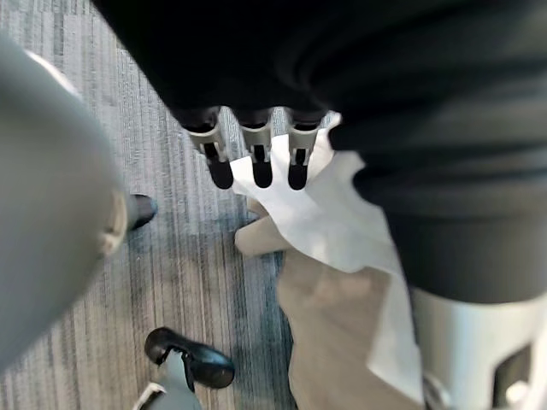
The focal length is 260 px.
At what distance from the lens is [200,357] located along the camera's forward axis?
1.742ft

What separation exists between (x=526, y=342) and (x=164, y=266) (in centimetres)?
57.8

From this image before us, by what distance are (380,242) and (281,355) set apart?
0.529 metres

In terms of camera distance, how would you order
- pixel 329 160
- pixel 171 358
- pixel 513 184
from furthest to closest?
pixel 171 358, pixel 329 160, pixel 513 184

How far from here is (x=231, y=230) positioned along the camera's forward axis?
586mm

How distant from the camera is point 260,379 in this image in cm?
57.4

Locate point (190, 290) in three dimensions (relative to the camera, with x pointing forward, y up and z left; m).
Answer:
(0.554, -0.167, 0.194)

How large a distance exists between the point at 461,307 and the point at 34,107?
0.670 ft

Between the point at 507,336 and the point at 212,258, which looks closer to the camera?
the point at 507,336

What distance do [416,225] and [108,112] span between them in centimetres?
65.8

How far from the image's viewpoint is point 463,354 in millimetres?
65

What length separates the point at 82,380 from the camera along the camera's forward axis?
492 millimetres

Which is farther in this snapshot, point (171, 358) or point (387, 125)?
point (171, 358)

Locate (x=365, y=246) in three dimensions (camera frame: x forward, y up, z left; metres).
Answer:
(0.172, -0.022, -0.056)

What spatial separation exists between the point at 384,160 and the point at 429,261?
0.091 ft

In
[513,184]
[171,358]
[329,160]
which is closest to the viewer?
[513,184]

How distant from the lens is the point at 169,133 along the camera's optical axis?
0.571m

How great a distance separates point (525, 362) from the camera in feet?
0.205

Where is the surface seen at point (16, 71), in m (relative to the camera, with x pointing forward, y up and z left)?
(0.126, 0.070, 0.131)

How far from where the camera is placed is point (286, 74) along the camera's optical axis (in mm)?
66

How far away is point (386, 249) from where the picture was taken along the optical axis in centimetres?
16.3

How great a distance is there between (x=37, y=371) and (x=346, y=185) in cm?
66.8

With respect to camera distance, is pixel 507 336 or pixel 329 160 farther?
pixel 329 160
